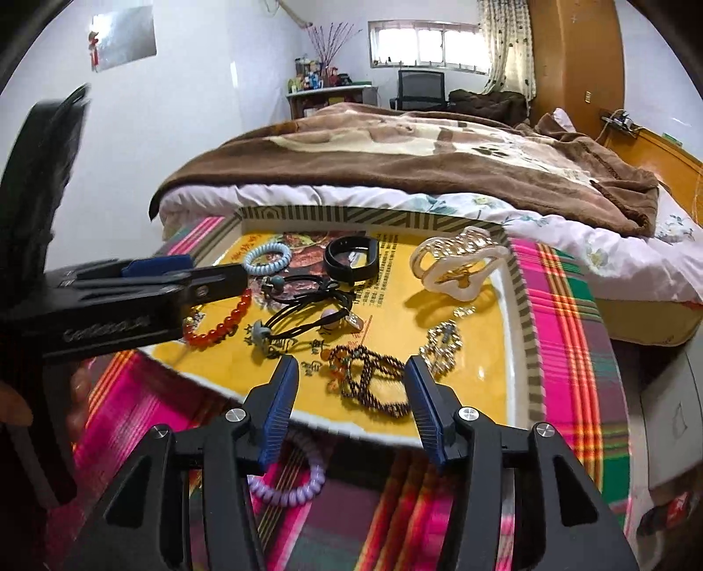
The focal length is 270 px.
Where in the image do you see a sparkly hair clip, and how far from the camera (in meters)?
(465, 275), 0.223 meters

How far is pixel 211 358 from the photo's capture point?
197 millimetres

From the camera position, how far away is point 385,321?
212mm

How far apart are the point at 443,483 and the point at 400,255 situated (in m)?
0.21

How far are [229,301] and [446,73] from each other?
2.72 meters

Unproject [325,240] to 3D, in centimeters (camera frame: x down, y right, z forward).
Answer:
(-6.2, -2.7, 30.5)

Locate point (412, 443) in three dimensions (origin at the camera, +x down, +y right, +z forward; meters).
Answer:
(0.072, 0.031, 0.115)

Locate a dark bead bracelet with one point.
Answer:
[374,387]

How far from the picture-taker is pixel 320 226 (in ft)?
1.05

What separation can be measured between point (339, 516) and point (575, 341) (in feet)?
0.76

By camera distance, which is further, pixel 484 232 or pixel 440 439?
pixel 484 232

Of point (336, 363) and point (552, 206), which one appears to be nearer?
point (336, 363)

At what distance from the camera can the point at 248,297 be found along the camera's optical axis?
9.26 inches

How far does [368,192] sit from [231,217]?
0.29 meters

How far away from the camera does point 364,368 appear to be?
0.573 feet

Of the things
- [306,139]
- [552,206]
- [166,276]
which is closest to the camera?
[166,276]

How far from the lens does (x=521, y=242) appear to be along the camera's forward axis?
282mm

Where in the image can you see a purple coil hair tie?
(290, 488)

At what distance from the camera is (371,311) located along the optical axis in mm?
220

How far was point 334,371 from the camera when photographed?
18.4 centimetres
